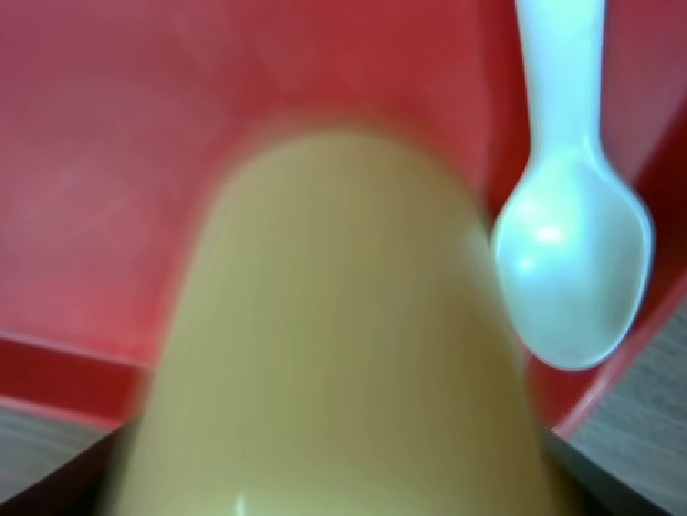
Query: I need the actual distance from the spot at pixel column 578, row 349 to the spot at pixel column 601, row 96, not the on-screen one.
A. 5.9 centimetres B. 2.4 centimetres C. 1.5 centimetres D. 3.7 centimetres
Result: A
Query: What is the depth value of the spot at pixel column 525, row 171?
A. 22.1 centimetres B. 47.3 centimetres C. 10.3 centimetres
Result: C
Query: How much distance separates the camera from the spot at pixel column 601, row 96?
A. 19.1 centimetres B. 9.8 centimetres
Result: B
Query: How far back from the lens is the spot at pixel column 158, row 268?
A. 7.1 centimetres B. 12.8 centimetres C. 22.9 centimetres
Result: B
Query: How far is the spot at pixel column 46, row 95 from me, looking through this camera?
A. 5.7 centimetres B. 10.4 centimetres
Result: B
